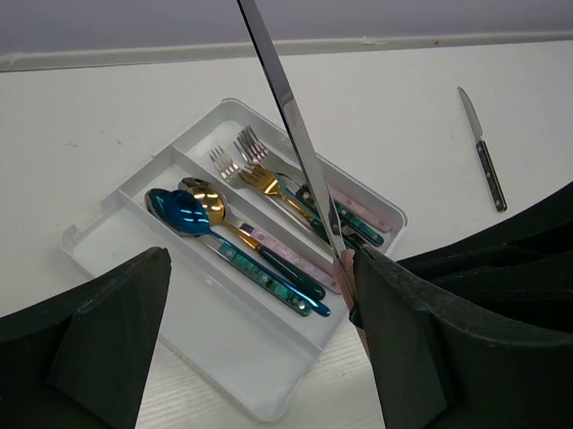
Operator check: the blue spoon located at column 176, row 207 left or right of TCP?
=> left
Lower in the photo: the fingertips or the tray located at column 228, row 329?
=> the tray located at column 228, row 329
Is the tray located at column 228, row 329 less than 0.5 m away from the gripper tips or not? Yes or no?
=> yes
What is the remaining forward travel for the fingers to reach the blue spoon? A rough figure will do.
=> 0.17 m
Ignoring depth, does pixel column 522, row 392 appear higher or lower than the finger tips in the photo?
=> lower
